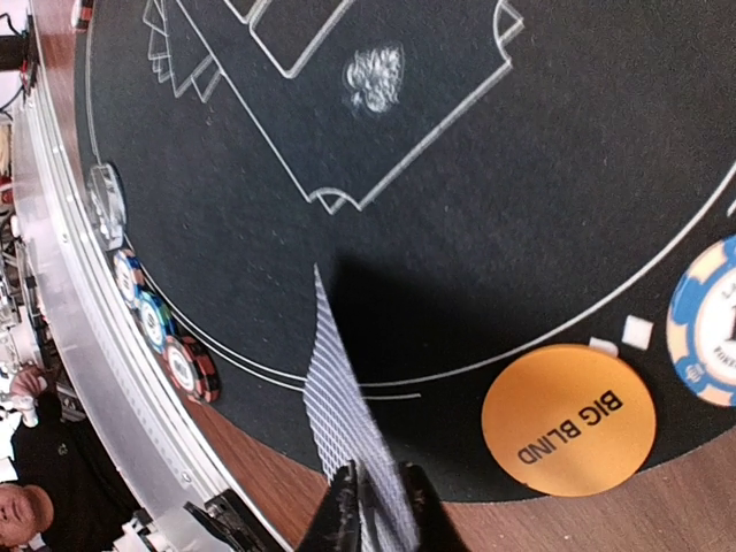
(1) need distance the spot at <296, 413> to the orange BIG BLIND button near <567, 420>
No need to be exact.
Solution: 11 cm.
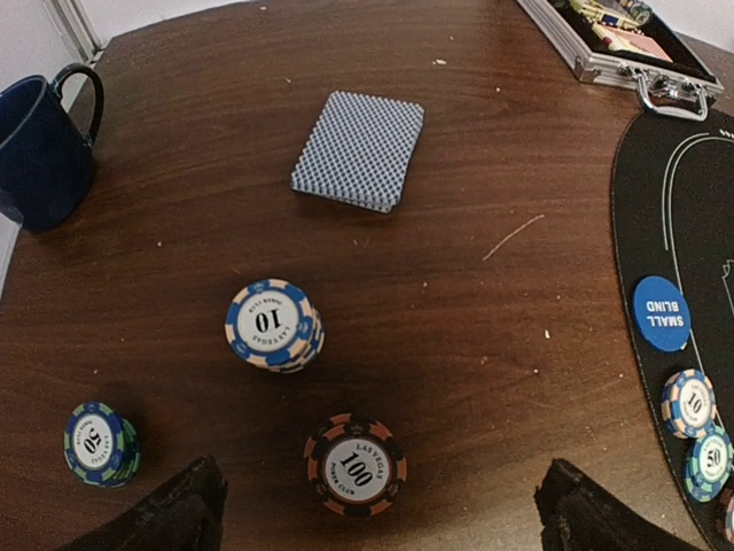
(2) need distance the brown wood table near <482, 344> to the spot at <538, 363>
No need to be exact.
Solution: 3 cm.
